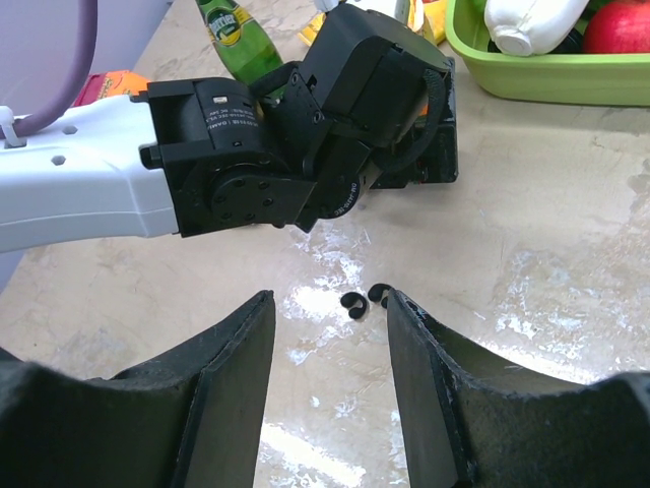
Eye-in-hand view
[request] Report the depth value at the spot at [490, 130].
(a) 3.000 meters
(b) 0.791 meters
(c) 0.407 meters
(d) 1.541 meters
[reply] c
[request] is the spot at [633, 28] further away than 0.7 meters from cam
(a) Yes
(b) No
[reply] b
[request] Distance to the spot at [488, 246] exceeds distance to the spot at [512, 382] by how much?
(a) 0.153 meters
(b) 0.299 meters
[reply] b
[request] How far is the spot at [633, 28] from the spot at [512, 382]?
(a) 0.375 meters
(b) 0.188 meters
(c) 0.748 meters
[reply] a
